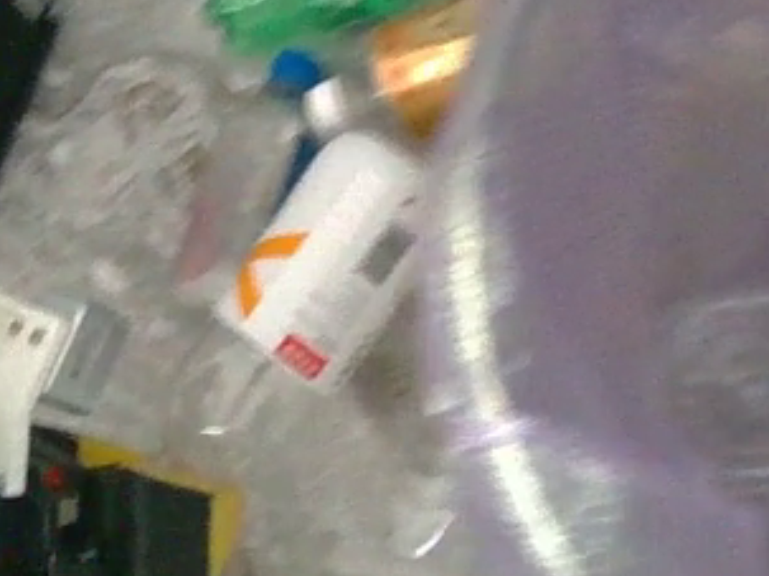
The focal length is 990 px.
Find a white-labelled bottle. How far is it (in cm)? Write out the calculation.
Position in the image: (328, 272)
Edges: (269, 355), (410, 156)
Apparent size = sqrt((410 - 269)^2 + (355 - 156)^2) = 244 px
Actual size ≈ 11.0 cm
Distance = focal length * actual size / apparent size = 990 * 11.0 / 244 = 44.6 cm
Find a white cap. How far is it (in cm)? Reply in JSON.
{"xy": [328, 107], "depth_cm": 52.0}
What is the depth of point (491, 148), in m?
0.19
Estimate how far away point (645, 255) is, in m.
0.25
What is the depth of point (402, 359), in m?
0.49
